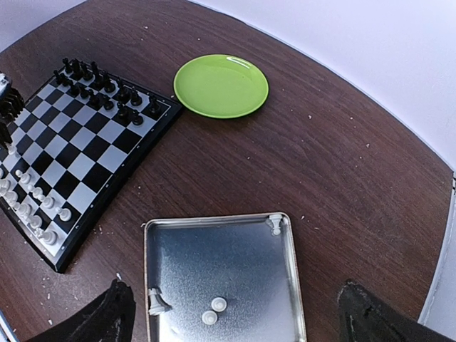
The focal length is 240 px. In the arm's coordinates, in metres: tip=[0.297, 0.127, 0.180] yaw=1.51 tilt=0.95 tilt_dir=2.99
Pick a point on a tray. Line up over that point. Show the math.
Tray: at (238, 259)
Where the gripper would land: (217, 297)
Gap right in the picture ≈ 0.023 m
Gap up in the picture ≈ 0.044 m
Picture right, in the arm's axes = (cos(yaw), sin(yaw)) = (cos(1.51), sin(1.51)) = (0.061, 0.998)
Picture up, in the arm's axes = (-sin(yaw), cos(yaw)) = (-0.998, 0.061)
Move = gap right · picture right + gap up · picture up = 0.023 · (0.061, 0.998) + 0.044 · (-0.998, 0.061) = (-0.043, 0.026) m
New position = tip + move = (0.297, 0.127) + (-0.043, 0.026) = (0.254, 0.153) m
Distance to move = √((-0.043)² + 0.026²) = 0.050 m
Lined up already (within 0.02 m)? 0.050 ≥ 0.02, so no
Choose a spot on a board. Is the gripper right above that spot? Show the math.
Board: at (80, 149)
Where the gripper would land: (217, 297)
Gap right in the picture ≈ -0.194 m
Gap up in the picture ≈ 0.171 m
Picture right, in the arm's axes = (cos(yaw), sin(yaw)) = (cos(1.51), sin(1.51)) = (0.061, 0.998)
Picture up, in the arm's axes = (-sin(yaw), cos(yaw)) = (-0.998, 0.061)
Move = gap right · picture right + gap up · picture up = -0.194 · (0.061, 0.998) + 0.171 · (-0.998, 0.061) = (-0.182, -0.183) m
New position = tip + move = (0.297, 0.127) + (-0.182, -0.183) = (0.115, -0.056) m
Distance to move = √((-0.182)² + (-0.183)²) = 0.258 m
Lined up (within 0.02 m)? 0.258 ≥ 0.02, so no
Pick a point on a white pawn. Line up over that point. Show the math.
White pawn: at (64, 213)
Where the gripper would land: (217, 297)
Gap right in the picture ≈ -0.186 m
Gap up in the picture ≈ 0.077 m
Picture right, in the arm's axes = (cos(yaw), sin(yaw)) = (cos(1.51), sin(1.51)) = (0.061, 0.998)
Picture up, in the arm's axes = (-sin(yaw), cos(yaw)) = (-0.998, 0.061)
Move = gap right · picture right + gap up · picture up = -0.186 · (0.061, 0.998) + 0.077 · (-0.998, 0.061) = (-0.088, -0.181) m
New position = tip + move = (0.297, 0.127) + (-0.088, -0.181) = (0.209, -0.054) m
Distance to move = √((-0.088)² + (-0.181)²) = 0.201 m
Lined up already (within 0.02 m)? 0.201 ≥ 0.02, so no
